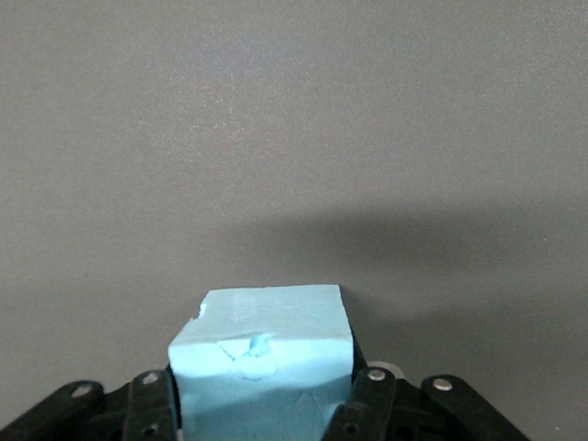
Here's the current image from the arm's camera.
I need to know if the blue block seen at x=262, y=363 is closer than 20 cm to the camera. Write 1 for yes and 0 for no.
1
between the spot at pixel x=357, y=400 and the spot at pixel x=334, y=249 which is further from camera
spot at pixel x=334, y=249
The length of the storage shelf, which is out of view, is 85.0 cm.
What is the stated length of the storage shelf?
85.0 cm
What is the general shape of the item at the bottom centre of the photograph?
Roughly a rectangular block
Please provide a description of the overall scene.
A light blue block with a worn, slightly damaged surface is held between two black gripper fingers fitted with metal screws. Behind it is a plain grey surface with soft shadows, and no other objects are apparent.
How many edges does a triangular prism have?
Nine edges
What's the 3D distance the spot at pixel x=334, y=249 to the blue block seen at x=262, y=363, in centimetres? Leave out the unit.
6.4
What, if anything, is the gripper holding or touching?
The gripper is holding a light blue block between its black fingers.
